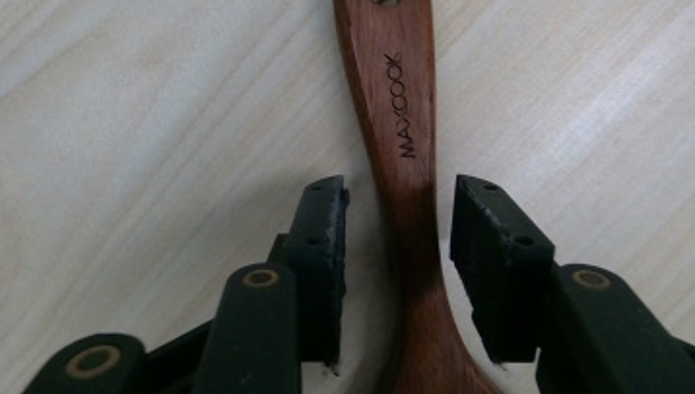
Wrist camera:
camera-to-point at column 348, row 327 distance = 12.4 cm
the spoon handle at column 398, row 117 camera depth = 10.2 cm
farther from camera (the point at column 655, row 313 vs the point at column 362, row 99) = The point at column 655, row 313
